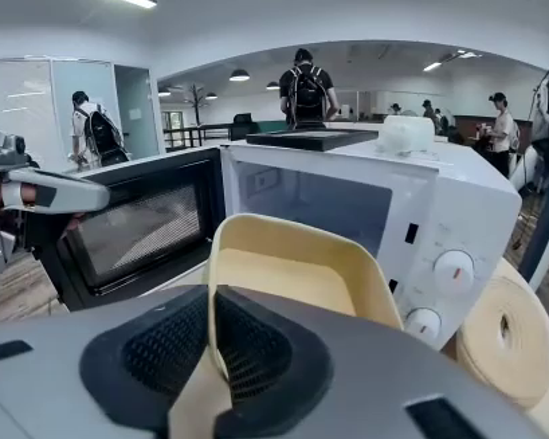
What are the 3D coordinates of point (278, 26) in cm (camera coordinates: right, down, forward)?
(25.0, -284.1, 227.5)

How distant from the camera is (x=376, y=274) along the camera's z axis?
0.197 metres

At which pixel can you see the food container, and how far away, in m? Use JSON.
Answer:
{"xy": [305, 275], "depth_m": 0.182}

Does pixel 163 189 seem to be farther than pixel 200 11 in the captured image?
No

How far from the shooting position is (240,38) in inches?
96.49

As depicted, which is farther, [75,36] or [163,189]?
[75,36]

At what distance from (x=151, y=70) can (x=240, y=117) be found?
2204 millimetres

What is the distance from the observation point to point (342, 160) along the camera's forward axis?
0.791 feet

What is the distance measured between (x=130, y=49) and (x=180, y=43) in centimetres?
96.7

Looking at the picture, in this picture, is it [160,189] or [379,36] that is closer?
[160,189]

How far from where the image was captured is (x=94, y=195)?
14.5 cm

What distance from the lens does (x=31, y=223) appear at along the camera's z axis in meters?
0.117

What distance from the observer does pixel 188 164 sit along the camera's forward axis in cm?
32.8

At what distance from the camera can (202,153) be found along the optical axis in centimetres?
34.1

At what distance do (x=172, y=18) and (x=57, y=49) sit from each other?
2.241m

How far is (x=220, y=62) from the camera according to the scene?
2756 mm

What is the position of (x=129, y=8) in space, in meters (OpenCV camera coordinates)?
(-2.294, -3.690, 1.746)

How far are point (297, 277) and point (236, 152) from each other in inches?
10.36
